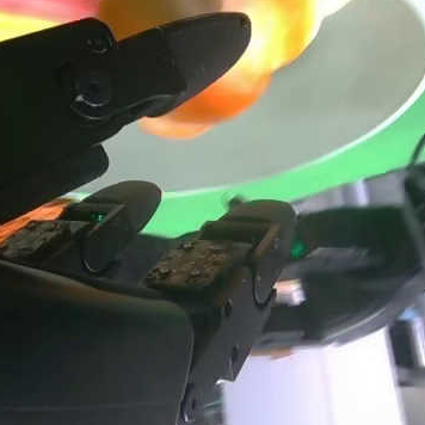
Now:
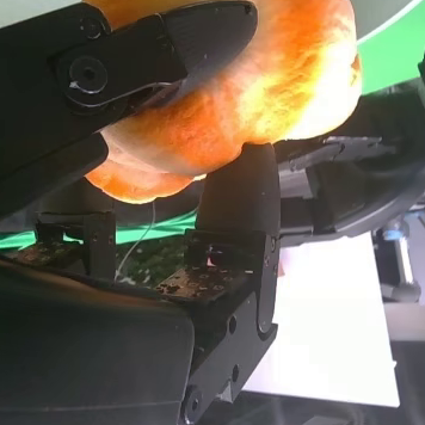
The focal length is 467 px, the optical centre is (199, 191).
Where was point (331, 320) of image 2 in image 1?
[342, 404]
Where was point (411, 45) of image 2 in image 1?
[408, 135]
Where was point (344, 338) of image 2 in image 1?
out of view
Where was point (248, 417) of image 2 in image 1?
out of view
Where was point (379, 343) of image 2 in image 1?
out of view
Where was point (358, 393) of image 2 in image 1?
out of view
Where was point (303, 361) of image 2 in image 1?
out of view
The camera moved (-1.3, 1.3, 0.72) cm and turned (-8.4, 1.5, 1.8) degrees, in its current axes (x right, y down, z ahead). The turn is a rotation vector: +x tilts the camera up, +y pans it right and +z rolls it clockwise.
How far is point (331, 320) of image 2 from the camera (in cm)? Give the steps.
Same point in image 1: (342, 404)
Lens distortion: small
Corrected for the turn = (342, 404) rotated by (8.4, -1.5, -1.8) degrees = (327, 321)
Disparity in x = 327 - 331 = -4 px, too small to triangulate
Depth by eye ≈ 222.0 cm
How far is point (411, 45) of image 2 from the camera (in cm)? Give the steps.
Same point in image 1: (408, 135)
Lens distortion: small
Corrected for the turn = (408, 135) rotated by (8.4, -1.5, -1.8) degrees = (396, 58)
Disparity in x = 396 - 411 = -15 px
Pixels from centre = 396 - 199 = 197 px
Depth = (focal length * move right - pixels from centre * move ahead) / disparity = (467 * (-1.3) - 197 * 0.72) / (-15) = (-607.1 - 141.84) / (-15) = -748.94 / (-15) = 49.9 cm
